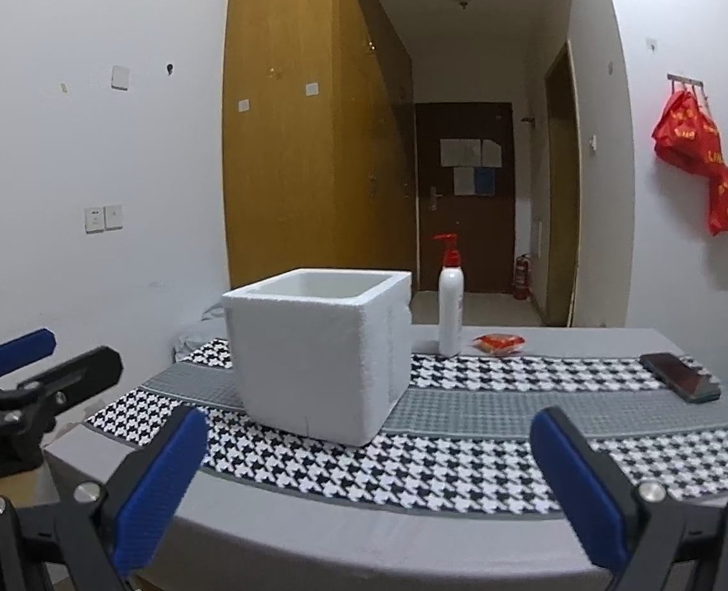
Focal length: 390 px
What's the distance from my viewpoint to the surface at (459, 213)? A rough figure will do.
approximately 13 feet
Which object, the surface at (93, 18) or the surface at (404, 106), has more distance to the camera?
the surface at (404, 106)
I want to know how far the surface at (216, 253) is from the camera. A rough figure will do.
approximately 6 feet
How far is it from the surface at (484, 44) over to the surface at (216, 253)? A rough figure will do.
approximately 11 feet
